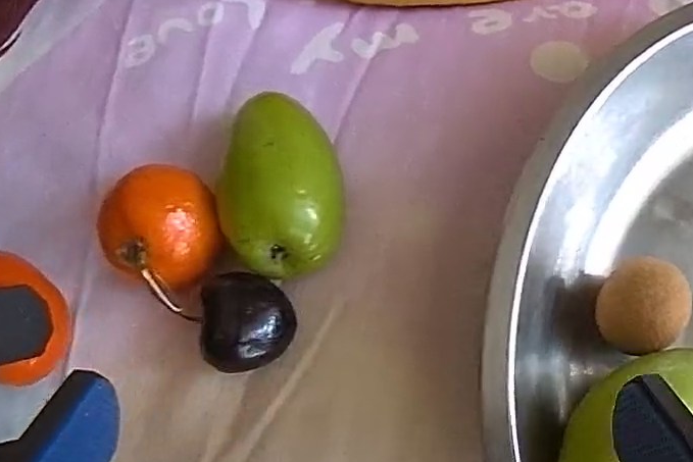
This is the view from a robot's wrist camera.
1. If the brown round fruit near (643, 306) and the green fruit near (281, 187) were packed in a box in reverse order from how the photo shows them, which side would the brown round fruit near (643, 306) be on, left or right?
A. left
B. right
A
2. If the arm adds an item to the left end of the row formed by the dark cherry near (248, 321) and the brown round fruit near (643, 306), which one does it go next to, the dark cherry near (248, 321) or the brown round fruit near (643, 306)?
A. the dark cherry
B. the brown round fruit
A
